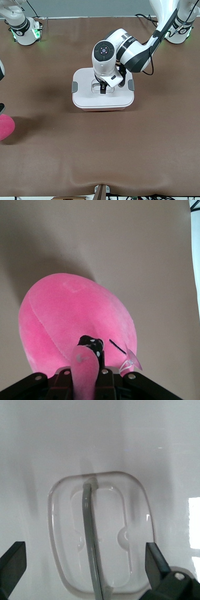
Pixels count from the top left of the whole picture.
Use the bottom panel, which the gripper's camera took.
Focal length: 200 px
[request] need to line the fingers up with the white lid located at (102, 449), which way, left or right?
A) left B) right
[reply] B) right
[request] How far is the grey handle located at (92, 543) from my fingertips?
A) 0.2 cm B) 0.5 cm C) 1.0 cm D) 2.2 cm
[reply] D) 2.2 cm
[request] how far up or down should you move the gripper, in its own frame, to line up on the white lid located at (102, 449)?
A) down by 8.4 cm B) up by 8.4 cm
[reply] B) up by 8.4 cm
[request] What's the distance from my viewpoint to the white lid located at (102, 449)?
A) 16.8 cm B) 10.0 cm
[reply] A) 16.8 cm
